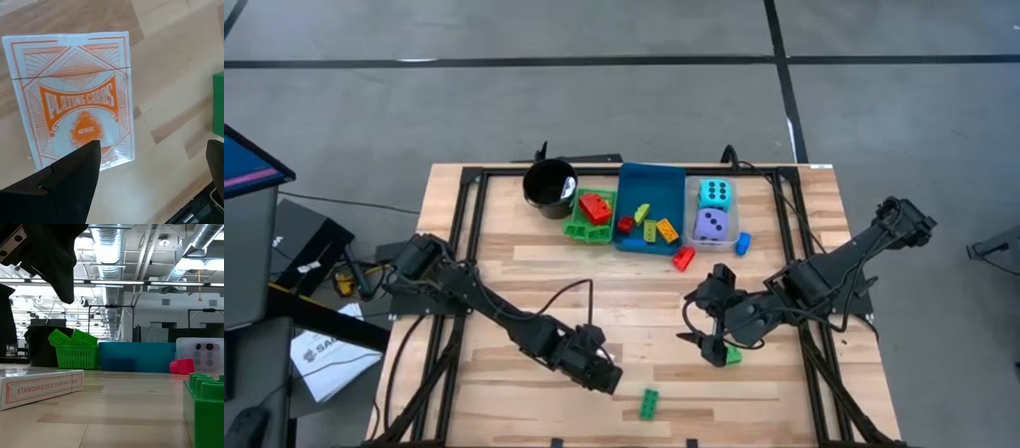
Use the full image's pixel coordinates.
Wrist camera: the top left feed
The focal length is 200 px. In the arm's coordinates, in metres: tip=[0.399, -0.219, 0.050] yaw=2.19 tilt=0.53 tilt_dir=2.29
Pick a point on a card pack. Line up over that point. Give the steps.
Card pack: at (72, 99)
Spot straight below the gripper: (126, 127)
Offset right in the image ~ -0.034 m
Offset up in the image ~ 0.024 m
Image right, in the arm's axes = (cos(yaw), sin(yaw)) = (cos(2.19), sin(2.19)) = (-0.580, 0.814)
Image up, in the arm's axes = (-sin(yaw), cos(yaw)) = (-0.814, -0.580)
Move = offset right * image right + offset up * image up = -0.034 * (-0.580, 0.814) + 0.024 * (-0.814, -0.580) = (0.000, -0.042) m
Target = tip + move = (0.399, -0.219) + (0.000, -0.042) = (0.399, -0.261) m
Distance to move = sqrt(0.000**2 + (-0.042)**2) = 0.042 m
Already lined up (within 0.02 m)? 0.042 >= 0.02, so no
